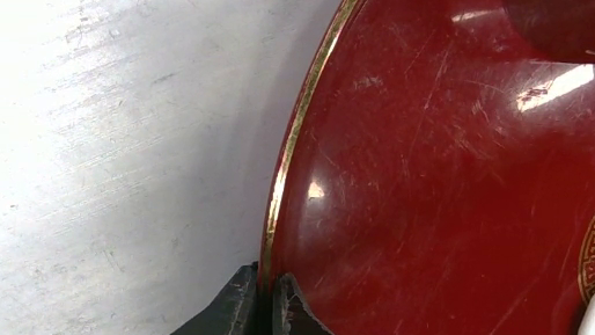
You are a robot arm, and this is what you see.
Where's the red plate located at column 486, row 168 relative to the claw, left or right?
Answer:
right
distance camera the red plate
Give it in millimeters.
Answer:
153 millimeters
